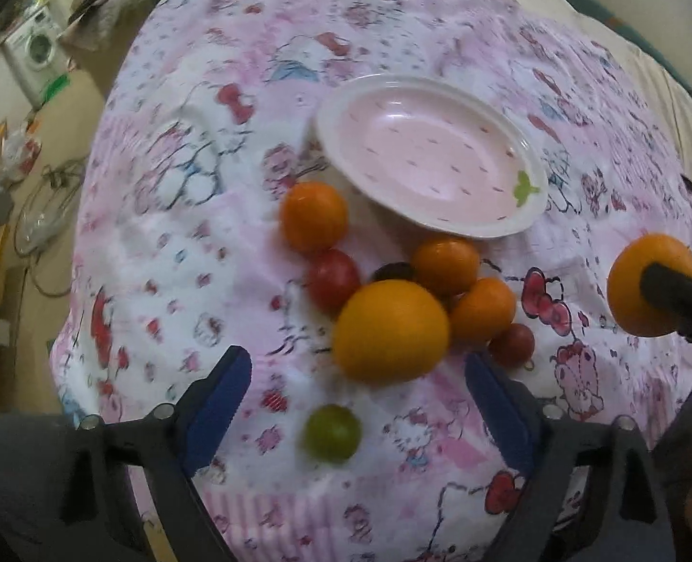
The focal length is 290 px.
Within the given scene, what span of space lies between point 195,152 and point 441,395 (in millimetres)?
240

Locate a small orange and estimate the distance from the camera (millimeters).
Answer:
[482,311], 156 millimeters

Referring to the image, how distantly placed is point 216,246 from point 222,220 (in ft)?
0.058

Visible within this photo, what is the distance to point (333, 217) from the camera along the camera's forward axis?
0.545 ft

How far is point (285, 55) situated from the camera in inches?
9.61

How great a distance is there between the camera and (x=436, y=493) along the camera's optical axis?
0.430 feet

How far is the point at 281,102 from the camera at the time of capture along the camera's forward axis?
0.711 ft

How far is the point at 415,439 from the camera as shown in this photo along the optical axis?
147mm

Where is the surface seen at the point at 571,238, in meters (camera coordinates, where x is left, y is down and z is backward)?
(-0.194, -0.034, -0.197)

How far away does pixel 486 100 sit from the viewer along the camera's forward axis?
256mm

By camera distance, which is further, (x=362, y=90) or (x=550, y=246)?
(x=362, y=90)

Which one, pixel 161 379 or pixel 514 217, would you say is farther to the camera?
pixel 514 217

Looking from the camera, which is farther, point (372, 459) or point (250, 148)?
point (250, 148)

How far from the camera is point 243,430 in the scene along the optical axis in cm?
13.9

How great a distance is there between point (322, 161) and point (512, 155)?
0.580 ft

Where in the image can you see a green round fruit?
(333, 433)

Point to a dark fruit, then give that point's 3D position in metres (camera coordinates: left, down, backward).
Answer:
(393, 271), at (-0.029, -0.006, -0.178)

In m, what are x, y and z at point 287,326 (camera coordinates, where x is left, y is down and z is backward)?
(0.034, 0.026, -0.166)

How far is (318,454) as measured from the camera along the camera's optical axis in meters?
0.129

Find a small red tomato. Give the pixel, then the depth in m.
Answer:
(512, 345), 0.159 m

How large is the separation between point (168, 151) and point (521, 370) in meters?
0.303
